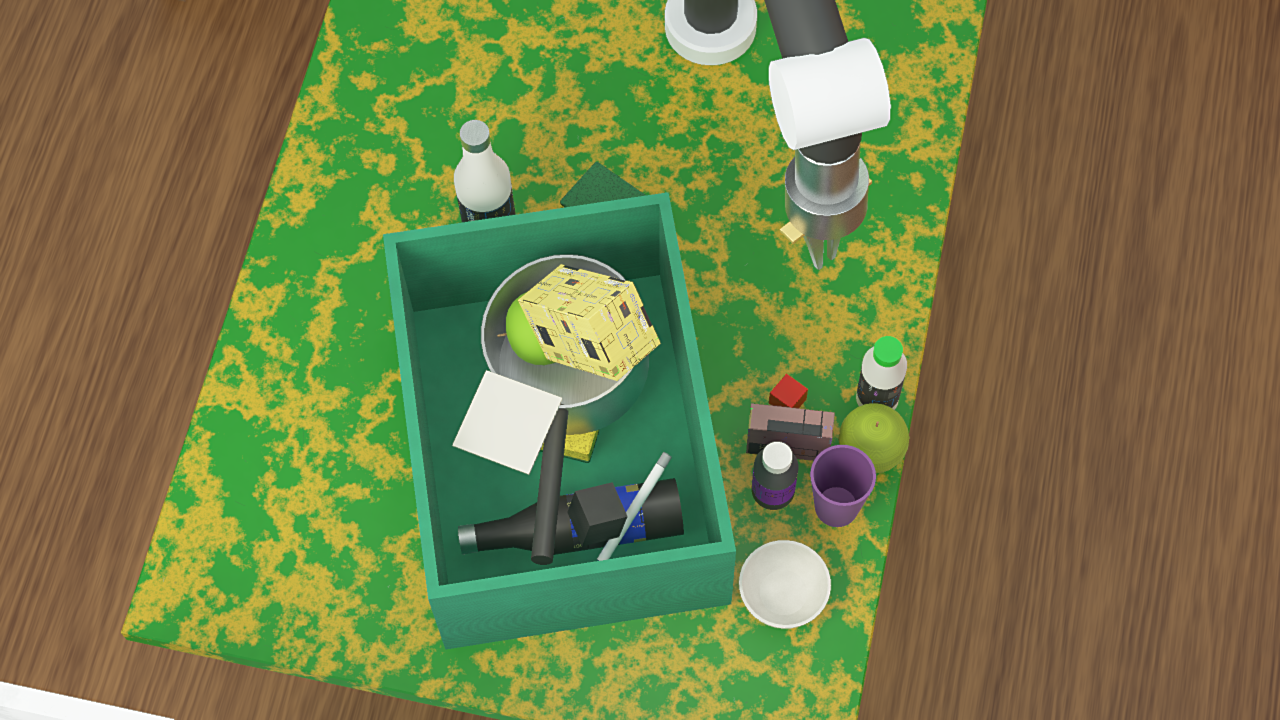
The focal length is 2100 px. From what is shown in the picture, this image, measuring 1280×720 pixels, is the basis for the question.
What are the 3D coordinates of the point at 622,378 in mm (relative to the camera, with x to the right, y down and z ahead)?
(-18, 19, 2150)

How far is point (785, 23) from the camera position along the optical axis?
1.91 metres

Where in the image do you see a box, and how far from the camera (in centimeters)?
(790, 430), 219.2 centimeters

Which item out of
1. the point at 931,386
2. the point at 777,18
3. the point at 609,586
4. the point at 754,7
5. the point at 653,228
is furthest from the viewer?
the point at 931,386

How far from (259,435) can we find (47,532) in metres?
1.02

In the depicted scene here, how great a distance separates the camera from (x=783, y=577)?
2197 mm

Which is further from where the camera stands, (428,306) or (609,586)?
(428,306)

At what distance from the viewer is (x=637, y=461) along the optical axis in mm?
2253

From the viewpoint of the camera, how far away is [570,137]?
2421mm

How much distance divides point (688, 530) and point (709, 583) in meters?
0.12

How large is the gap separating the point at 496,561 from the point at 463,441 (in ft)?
0.49

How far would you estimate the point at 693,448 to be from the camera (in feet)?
7.32

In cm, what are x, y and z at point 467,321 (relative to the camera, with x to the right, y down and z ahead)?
(-19.1, -4.3, 232.4)

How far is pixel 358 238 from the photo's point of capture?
2371mm

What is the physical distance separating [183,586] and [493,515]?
1.090ft

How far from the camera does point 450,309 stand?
233.0 centimetres

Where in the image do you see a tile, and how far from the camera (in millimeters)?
(507, 422), 2140 millimeters

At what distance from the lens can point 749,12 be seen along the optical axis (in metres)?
2.45

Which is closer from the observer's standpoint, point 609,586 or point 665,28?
point 609,586
